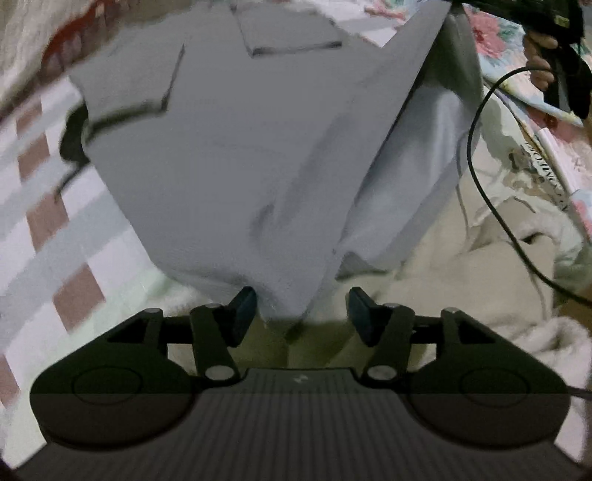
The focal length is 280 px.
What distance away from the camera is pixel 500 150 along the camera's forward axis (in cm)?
37.5

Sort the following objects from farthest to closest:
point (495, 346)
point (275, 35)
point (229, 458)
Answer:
point (275, 35)
point (495, 346)
point (229, 458)

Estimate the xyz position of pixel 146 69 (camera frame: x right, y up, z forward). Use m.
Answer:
(-0.244, 0.259, 0.339)

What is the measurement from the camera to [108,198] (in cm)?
26.0

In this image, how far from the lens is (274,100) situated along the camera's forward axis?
1.129 ft

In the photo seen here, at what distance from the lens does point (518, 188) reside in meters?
0.36

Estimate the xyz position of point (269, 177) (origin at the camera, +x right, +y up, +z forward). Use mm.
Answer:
(-31, 57, 293)

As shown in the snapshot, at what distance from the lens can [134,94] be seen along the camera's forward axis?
305mm

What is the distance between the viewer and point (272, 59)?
0.38 meters

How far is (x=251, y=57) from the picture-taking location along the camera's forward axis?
0.38 m

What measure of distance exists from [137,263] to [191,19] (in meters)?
0.52

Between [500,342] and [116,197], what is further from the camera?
[116,197]

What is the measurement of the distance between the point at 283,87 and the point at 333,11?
0.36 m

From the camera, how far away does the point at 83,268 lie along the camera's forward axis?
226 mm

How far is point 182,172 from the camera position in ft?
0.93

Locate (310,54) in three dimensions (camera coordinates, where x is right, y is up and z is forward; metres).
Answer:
(0.019, 0.296, 0.400)

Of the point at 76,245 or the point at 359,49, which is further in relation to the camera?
the point at 359,49

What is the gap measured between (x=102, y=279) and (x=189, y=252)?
105 mm

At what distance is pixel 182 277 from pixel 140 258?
5.8 centimetres

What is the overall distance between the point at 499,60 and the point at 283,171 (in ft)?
2.24

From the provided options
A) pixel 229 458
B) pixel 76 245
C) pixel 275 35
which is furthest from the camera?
pixel 275 35

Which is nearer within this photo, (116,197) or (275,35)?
(116,197)

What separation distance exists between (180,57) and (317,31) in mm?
255
